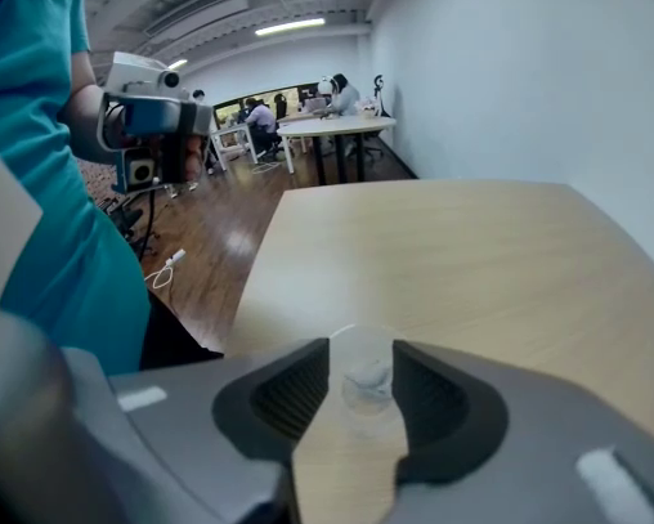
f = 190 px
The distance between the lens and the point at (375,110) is 134 centimeters.
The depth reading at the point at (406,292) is 23 centimeters.
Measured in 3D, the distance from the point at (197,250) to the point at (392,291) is 198 centimeters.
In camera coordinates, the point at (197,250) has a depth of 171 centimeters.
